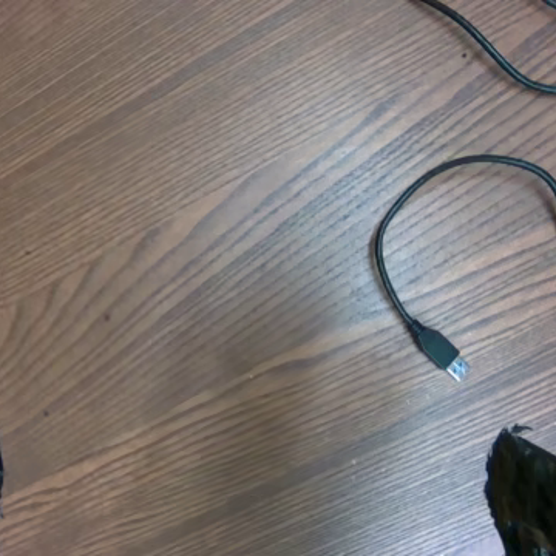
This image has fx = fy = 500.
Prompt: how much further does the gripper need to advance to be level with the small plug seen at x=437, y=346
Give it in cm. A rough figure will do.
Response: 20cm.

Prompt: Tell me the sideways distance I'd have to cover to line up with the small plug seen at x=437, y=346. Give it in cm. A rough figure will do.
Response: Right by 12cm.

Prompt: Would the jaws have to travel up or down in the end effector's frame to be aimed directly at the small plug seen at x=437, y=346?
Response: Down.

